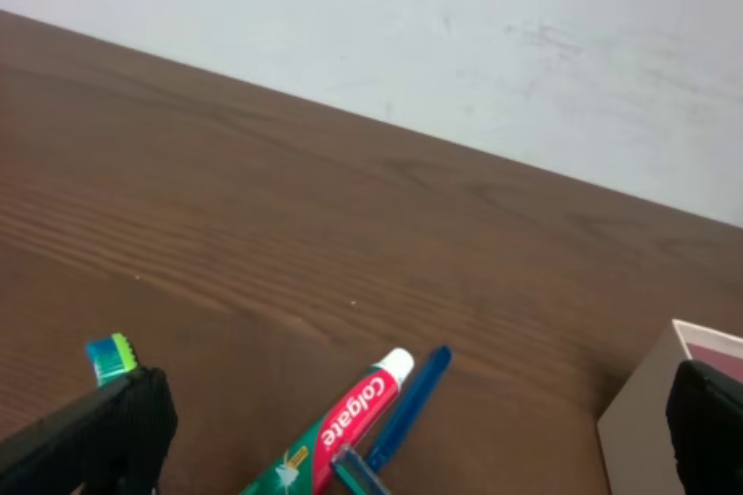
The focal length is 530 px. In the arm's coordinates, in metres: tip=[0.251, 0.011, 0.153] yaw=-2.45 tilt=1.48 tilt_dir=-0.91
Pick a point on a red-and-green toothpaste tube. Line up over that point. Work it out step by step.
Red-and-green toothpaste tube: at (345, 431)
Where the gripper would land: below the image
Gap right in the image ≈ 0.011 m
Gap up in the image ≈ 0.097 m
Image right, in the arm's axes = (cos(yaw), sin(yaw)) = (cos(-2.45), sin(-2.45)) = (-0.770, -0.638)
Image up, in the arm's axes = (-sin(yaw), cos(yaw)) = (0.638, -0.770)
Move = gap right × image right + gap up × image up = 0.011 × (-0.770, -0.638) + 0.097 × (0.638, -0.770) = (0.053, -0.082) m
Target = tip + move = (0.251, 0.011) + (0.053, -0.082) = (0.304, -0.071) m
Length of the move = √(0.053² + (-0.082)²) = 0.098 m
Lined up before moving (within 0.02 m)? 0.098 ≥ 0.02, so no
